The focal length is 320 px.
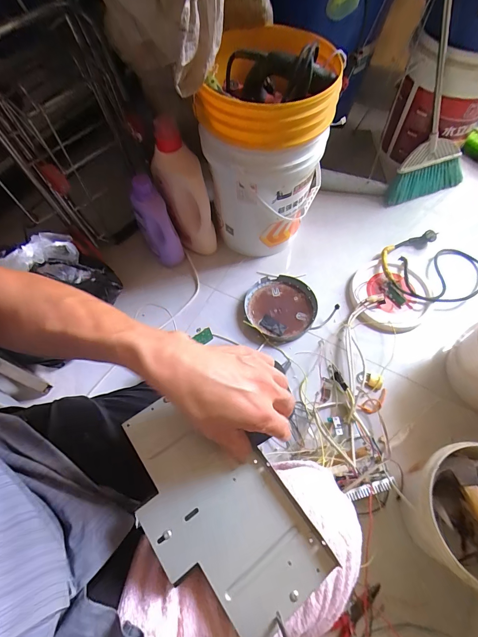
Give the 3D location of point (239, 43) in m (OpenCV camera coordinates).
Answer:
(0.000, -0.521, 0.608)

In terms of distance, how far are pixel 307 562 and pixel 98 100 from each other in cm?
95.9

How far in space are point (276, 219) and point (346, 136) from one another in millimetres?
639

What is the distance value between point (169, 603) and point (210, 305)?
0.706 meters

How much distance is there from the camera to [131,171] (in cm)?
90.6

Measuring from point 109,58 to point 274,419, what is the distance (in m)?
0.917

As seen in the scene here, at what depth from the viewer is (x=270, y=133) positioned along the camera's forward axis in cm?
60.7

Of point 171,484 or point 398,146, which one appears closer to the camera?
point 171,484

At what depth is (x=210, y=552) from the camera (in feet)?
0.987

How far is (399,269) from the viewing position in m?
0.936

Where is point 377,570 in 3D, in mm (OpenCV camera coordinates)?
(284, 518, 660)

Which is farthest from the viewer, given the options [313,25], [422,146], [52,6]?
[422,146]

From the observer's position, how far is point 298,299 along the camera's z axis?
0.930 meters

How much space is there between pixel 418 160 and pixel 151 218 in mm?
838

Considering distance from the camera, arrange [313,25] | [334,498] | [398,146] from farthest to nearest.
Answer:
[398,146]
[313,25]
[334,498]

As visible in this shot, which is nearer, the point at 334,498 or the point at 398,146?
the point at 334,498

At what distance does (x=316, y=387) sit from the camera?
804mm

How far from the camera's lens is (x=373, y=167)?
3.484 feet

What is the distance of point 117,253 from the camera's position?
38.80 inches

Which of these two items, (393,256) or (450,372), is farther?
(393,256)

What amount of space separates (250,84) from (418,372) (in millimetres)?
799

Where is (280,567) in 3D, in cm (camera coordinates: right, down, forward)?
(3.9, 23.1, 29.8)

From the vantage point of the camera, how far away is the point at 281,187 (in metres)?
0.750
